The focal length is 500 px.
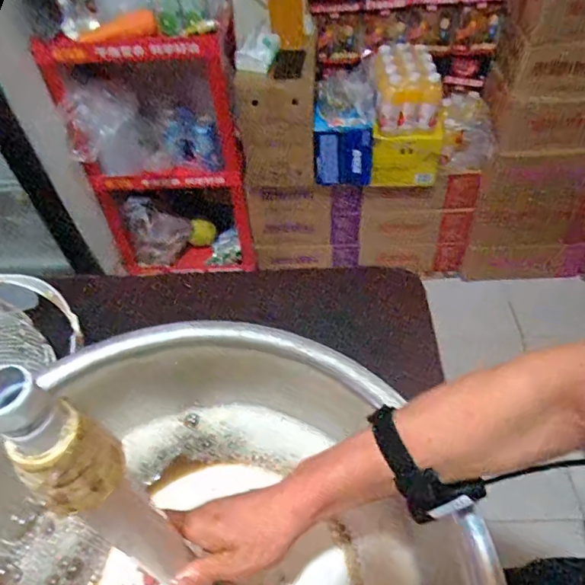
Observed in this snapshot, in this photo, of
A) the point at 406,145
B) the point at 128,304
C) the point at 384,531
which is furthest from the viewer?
the point at 128,304

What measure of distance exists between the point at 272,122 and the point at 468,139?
566mm

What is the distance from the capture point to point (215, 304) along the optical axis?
170.1 cm

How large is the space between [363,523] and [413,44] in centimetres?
124.8

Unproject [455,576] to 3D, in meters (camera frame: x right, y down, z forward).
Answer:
(0.183, 0.319, 0.568)

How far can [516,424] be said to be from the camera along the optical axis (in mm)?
383

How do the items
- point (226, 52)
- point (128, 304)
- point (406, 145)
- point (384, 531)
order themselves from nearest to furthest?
point (384, 531), point (226, 52), point (406, 145), point (128, 304)

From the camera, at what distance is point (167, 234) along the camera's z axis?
167.9cm

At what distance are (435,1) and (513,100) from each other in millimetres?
362

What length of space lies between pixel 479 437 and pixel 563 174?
4.207 feet

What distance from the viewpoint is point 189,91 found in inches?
52.75

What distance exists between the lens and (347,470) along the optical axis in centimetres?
42.0

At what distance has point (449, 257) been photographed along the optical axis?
1.797 metres

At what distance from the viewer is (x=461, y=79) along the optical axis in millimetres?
1484

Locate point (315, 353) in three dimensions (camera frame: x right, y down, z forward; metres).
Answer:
(0.029, 0.077, 0.635)

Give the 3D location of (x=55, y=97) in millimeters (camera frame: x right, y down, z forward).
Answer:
(-600, -496, 1279)

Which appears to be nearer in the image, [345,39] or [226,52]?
[226,52]

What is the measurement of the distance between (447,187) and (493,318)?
2.246 feet

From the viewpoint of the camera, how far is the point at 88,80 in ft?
4.189

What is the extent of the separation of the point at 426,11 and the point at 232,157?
0.656 m

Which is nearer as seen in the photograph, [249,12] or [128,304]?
[249,12]

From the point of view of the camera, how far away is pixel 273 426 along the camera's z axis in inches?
27.50

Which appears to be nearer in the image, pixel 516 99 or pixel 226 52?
pixel 226 52
